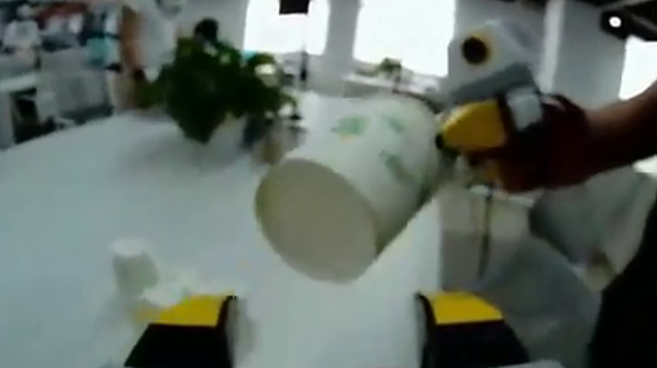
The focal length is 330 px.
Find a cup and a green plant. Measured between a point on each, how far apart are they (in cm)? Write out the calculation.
Cup: at (347, 190), depth: about 11.6 cm
Green plant: at (210, 85), depth: about 70.1 cm
Offset in the image plane: about 30.6 cm
Depth offset = 70.1 - 11.6 = 58.5 cm
Straight-line distance = sqrt(offset in the image plane^2 + depth offset^2) = sqrt(30.6^2 + 58.5^2) = 66.0 cm
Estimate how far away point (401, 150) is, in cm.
13.7
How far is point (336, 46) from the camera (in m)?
5.28
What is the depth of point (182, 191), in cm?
64.5
